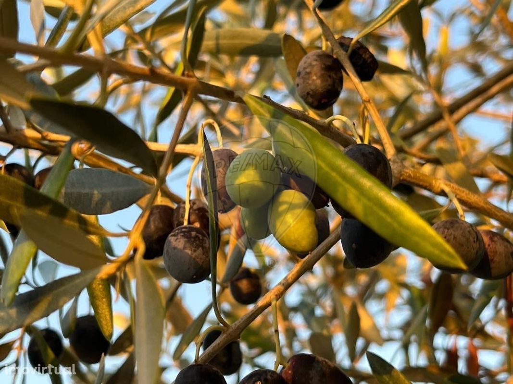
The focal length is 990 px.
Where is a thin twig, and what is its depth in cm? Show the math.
Pixel: (269, 297)
Edges: (198, 362), (339, 233)
Size in pixels = sqrt((339 - 198)**2 + (362 - 233)**2) = 191 px
True size ~ 6.0 cm
Depth = focal length * true size / size in pixels = 990 * 6.0 / 191 = 31.1 cm
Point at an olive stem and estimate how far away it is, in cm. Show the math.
Pixel: (276, 332)
Edges: (274, 297), (277, 369)
Size in pixels = sqrt((277 - 274)**2 + (369 - 297)**2) = 72 px
True size ~ 2.2 cm
Depth = focal length * true size / size in pixels = 990 * 2.2 / 72 = 30.2 cm
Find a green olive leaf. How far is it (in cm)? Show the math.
Pixel: (356, 188)
Edges: (244, 98), (466, 268)
Size in pixels = sqrt((466 - 244)**2 + (268 - 98)**2) = 280 px
True size ~ 7.3 cm
Depth = focal length * true size / size in pixels = 990 * 7.3 / 280 = 25.8 cm
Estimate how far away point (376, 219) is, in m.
0.25
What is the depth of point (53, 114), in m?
0.25
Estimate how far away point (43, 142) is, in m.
0.39
